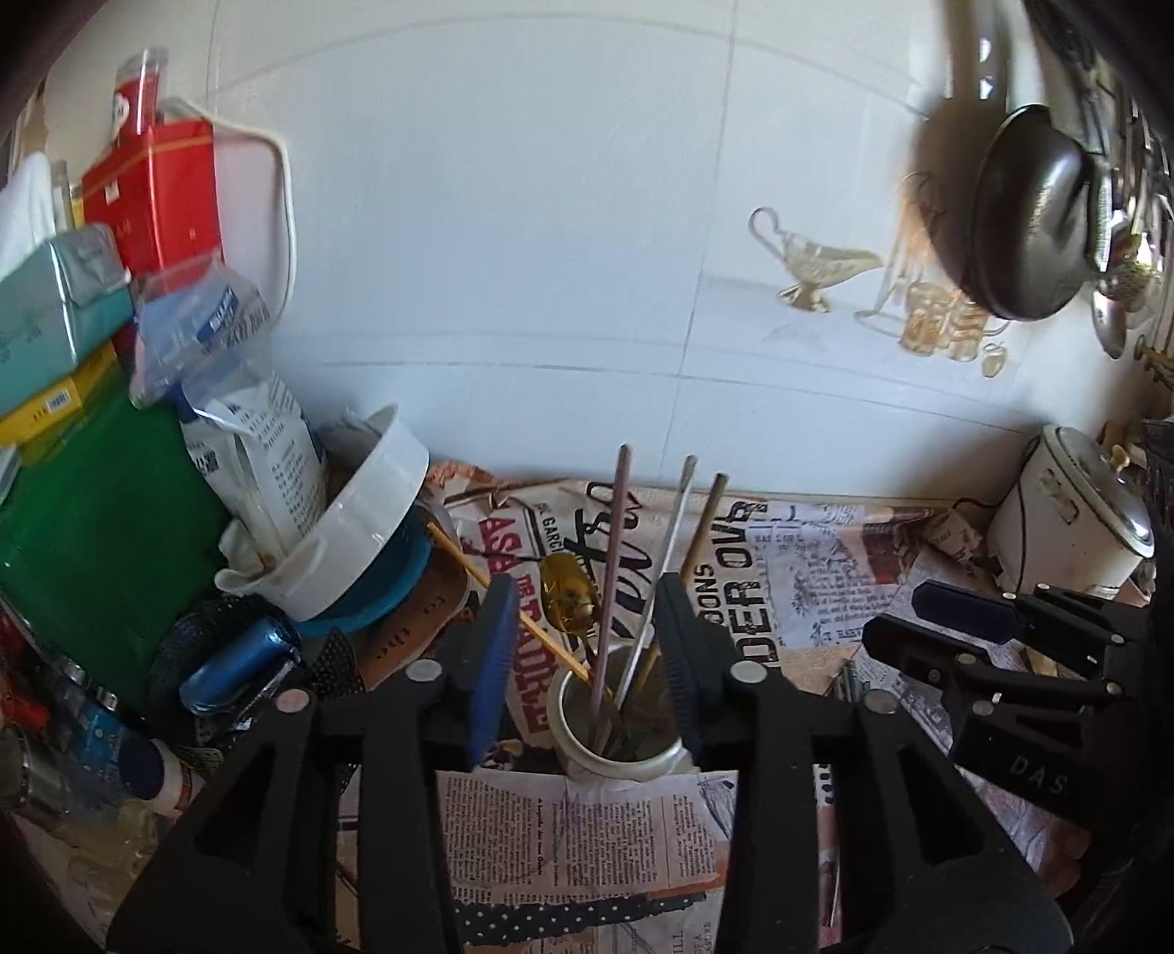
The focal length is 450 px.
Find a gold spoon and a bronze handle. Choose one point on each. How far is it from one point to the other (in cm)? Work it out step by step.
Gold spoon: pixel (569, 591), depth ≈ 24.8 cm
Bronze handle: pixel (701, 536), depth ≈ 25.7 cm
Difference across the image ≈ 8.2 cm
Depth difference = 25.7 - 24.8 = 0.9 cm
Distance = √(difference across the image² + depth difference²) = √(8.2² + 0.9²) = 8.2 cm
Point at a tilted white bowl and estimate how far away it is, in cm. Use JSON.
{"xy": [360, 529], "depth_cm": 25.9}
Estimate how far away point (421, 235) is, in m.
0.299
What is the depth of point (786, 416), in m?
0.410
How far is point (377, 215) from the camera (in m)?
0.284
